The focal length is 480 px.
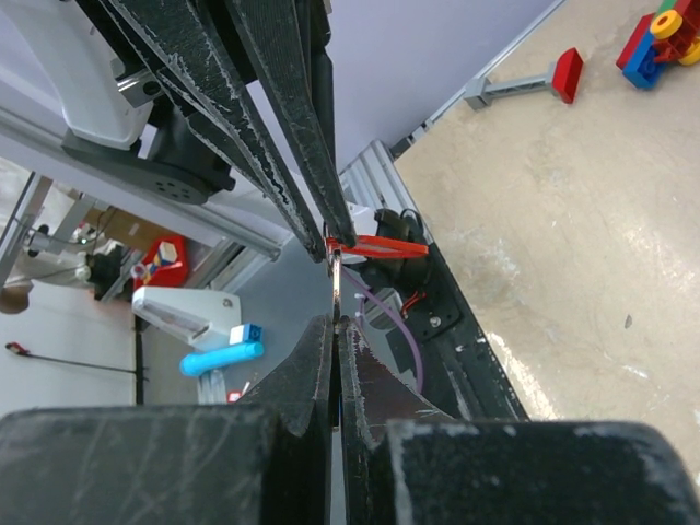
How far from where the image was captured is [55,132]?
2.207 ft

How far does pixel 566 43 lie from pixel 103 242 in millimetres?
1454

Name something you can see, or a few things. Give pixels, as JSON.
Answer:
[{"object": "keyring", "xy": [337, 282]}, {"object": "red key", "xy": [378, 248]}]

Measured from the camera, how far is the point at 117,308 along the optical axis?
304.4 cm

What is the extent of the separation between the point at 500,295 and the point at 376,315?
181mm

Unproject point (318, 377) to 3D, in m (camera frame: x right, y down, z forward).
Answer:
(-0.006, 0.023, 0.092)

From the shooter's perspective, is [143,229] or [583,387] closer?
[583,387]

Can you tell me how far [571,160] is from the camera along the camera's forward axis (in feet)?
1.960

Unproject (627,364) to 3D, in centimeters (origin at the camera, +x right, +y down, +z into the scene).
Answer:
(27.8, 10.3, 47.6)

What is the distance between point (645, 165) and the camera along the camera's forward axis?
53.2cm

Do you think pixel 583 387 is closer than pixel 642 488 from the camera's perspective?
No

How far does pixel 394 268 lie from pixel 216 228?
0.422 metres

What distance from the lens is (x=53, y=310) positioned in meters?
2.696

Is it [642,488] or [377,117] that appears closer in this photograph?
[642,488]

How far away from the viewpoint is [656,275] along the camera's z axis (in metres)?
0.487

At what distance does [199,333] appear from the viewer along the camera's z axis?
908 millimetres

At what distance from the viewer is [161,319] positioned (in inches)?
34.24

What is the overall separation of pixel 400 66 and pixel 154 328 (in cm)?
272.0
